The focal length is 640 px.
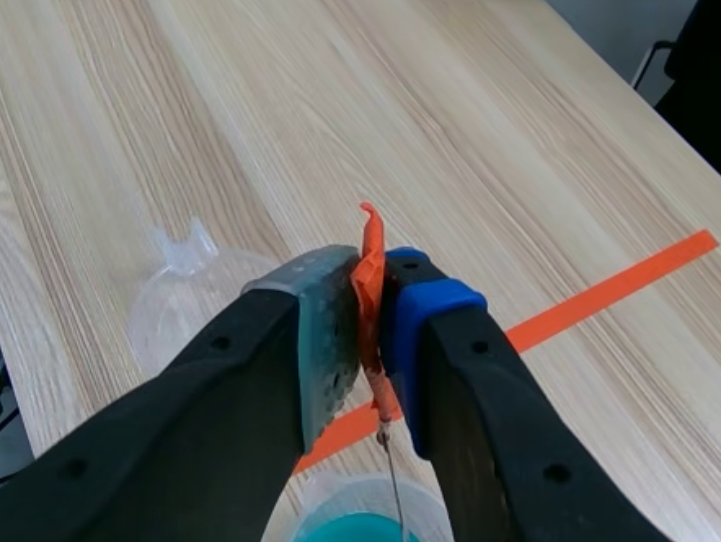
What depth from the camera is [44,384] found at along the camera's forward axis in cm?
43.4

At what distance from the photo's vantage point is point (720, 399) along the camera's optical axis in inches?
17.61

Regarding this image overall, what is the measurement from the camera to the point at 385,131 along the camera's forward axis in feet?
1.866

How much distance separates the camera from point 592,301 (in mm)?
486

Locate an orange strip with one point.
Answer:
(371,239)

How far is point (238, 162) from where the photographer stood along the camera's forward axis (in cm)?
54.0

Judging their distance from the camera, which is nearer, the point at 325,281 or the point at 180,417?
the point at 180,417

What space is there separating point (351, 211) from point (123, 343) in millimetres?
194

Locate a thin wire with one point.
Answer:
(392, 467)

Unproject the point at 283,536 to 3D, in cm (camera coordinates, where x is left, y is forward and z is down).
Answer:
(4.6, 38.9, 15.8)

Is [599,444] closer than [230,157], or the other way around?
[599,444]

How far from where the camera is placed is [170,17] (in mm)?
627

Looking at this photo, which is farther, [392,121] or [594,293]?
[392,121]

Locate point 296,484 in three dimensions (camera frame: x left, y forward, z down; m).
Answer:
(0.039, 0.404, 0.132)

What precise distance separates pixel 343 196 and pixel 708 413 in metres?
0.326

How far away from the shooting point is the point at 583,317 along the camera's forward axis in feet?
1.567

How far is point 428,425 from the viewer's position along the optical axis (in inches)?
4.04

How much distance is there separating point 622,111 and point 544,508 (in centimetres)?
61.8

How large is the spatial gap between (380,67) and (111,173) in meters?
0.260
